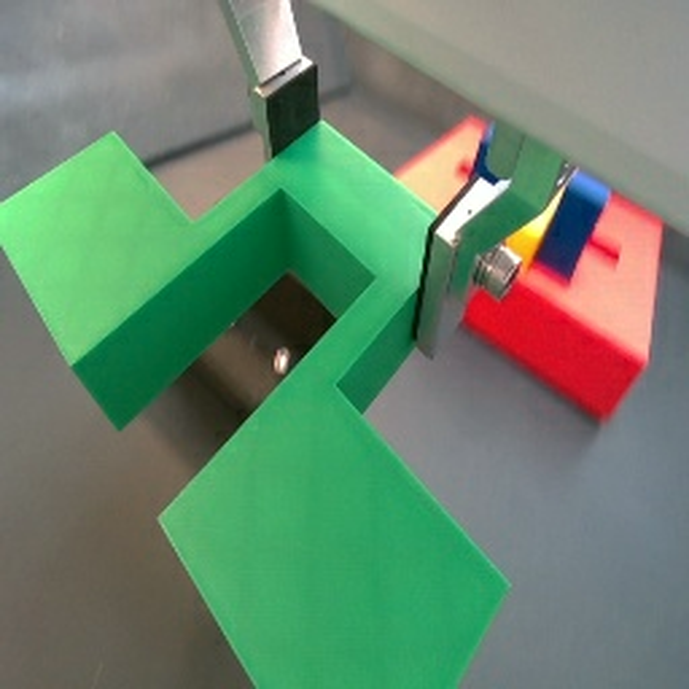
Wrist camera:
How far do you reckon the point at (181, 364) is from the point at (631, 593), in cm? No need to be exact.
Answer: Approx. 28 cm
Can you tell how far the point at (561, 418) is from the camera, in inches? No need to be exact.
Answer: Approx. 13 in
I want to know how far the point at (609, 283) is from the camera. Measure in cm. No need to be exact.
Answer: Approx. 35 cm
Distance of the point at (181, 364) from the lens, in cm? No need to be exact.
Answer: Approx. 15 cm
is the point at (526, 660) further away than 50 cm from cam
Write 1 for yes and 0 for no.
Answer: 0
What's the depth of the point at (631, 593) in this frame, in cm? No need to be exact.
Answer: Approx. 25 cm
